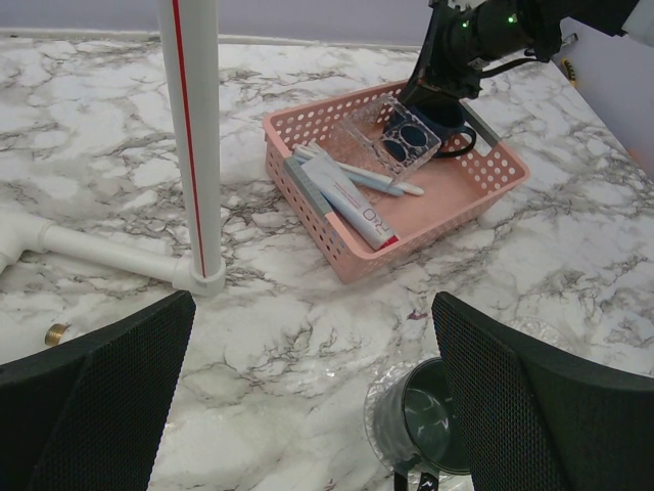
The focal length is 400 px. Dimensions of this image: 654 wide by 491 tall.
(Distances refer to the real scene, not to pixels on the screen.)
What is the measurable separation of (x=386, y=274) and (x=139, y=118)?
37.4 centimetres

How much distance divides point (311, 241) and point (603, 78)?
0.76 meters

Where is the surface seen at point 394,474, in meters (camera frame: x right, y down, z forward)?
(0.058, 0.199, 0.355)

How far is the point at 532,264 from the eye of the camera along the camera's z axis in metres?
0.56

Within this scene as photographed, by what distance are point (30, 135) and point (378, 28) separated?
58.1 centimetres

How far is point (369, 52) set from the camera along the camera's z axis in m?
0.72

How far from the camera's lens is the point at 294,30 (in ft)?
2.25

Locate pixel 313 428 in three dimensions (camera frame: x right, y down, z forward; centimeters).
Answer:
(-1.6, 16.9, 37.9)

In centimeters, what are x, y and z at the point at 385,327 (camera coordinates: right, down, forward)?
(6.2, 8.7, 45.1)

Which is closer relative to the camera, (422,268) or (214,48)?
(214,48)

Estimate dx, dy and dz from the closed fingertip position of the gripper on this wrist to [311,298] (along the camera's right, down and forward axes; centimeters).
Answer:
(-1.5, 3.4, 29.7)

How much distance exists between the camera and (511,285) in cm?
52.6

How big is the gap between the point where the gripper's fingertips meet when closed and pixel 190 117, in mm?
125

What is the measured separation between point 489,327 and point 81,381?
3.79 inches

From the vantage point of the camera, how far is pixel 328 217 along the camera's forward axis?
0.40m

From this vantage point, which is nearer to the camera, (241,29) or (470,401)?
(470,401)

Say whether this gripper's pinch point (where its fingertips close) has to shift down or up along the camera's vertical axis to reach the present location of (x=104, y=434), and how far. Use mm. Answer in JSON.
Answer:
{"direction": "down", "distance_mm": 24}

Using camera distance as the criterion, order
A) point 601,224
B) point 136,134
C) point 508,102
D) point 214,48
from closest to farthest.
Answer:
1. point 214,48
2. point 136,134
3. point 601,224
4. point 508,102

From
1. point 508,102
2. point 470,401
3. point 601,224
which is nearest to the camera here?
point 470,401

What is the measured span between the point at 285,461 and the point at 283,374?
0.08 meters

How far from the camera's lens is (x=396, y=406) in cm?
32.7

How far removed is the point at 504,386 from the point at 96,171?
498 mm

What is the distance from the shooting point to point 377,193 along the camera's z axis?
1.771ft

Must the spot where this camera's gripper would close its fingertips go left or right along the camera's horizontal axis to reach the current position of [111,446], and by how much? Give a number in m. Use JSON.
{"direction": "left", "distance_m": 0.045}

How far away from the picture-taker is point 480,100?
2.386 feet

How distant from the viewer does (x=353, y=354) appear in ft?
1.40
